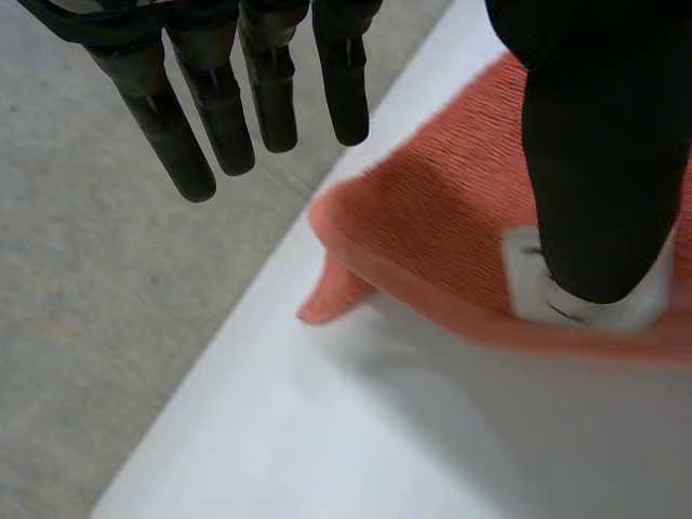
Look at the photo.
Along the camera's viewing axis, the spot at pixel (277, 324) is 374 mm out.
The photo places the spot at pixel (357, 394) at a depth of 219 mm.
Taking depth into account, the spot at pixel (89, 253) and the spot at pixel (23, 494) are 275 mm apart.
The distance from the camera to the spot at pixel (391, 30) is 618 mm.
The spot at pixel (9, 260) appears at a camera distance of 445 mm.
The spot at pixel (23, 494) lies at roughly 465 mm from the camera.
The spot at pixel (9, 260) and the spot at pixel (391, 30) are 568 mm apart.
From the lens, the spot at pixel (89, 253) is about 475 mm away.
